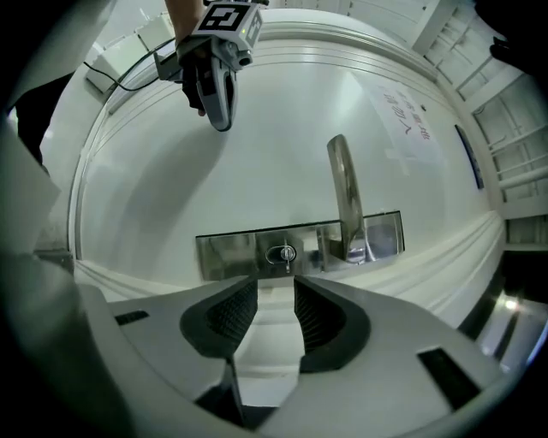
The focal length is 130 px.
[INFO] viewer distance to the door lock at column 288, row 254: 17 cm
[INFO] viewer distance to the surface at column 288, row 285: 16 cm
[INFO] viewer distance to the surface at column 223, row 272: 17 cm
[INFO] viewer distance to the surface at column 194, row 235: 18 cm
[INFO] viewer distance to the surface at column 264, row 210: 18 cm
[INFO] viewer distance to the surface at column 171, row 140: 20 cm
